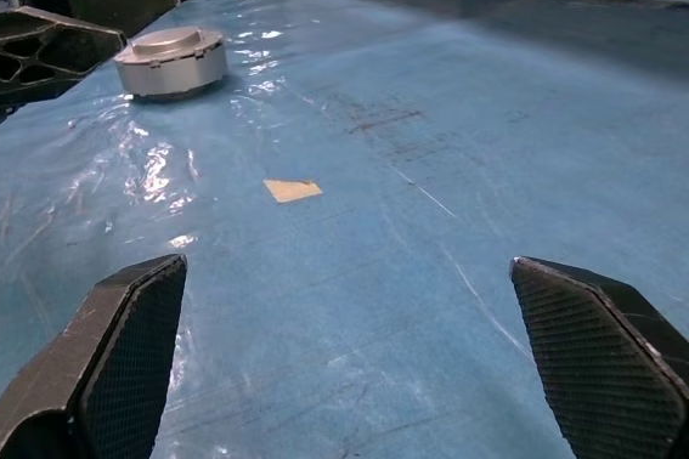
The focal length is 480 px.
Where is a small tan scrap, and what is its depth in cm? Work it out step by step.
Position in the image: (291, 190)
Opposite edges: (270, 191), (321, 191)
Size in the image = 321 - 270 = 51 px
Physical size ~ 2.7 cm
Distance from the camera = focal length * physical size / size in the image = 480 * 2.7 / 51 = 25.4 cm
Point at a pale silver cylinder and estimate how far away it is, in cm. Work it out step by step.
Position in the image: (169, 62)
Opposite edges: (118, 71), (225, 52)
Size in the image = sqrt((225 - 118)**2 + (71 - 52)**2) = 109 px
Physical size ~ 8.4 cm
Distance from the camera = focal length * physical size / size in the image = 480 * 8.4 / 109 = 37.0 cm
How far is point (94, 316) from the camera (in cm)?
7.1
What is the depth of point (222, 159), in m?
0.293
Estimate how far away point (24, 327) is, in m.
0.196
